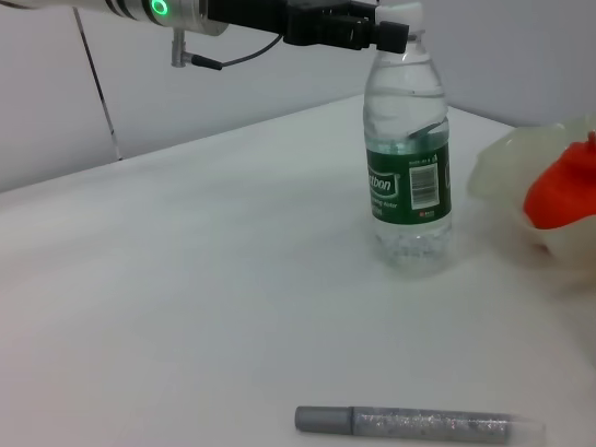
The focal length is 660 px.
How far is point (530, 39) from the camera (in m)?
0.70
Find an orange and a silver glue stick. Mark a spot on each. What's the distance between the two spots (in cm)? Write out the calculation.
Orange: at (574, 185), depth: about 47.9 cm
Silver glue stick: at (421, 425), depth: about 34.4 cm
Gap in the image plane: about 18.1 cm
Depth gap = 47.9 - 34.4 = 13.5 cm
Distance = sqrt(gap in the image plane^2 + depth gap^2) = sqrt(18.1^2 + 13.5^2) = 22.6 cm
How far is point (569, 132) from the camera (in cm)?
57.4
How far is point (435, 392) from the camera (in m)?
0.38
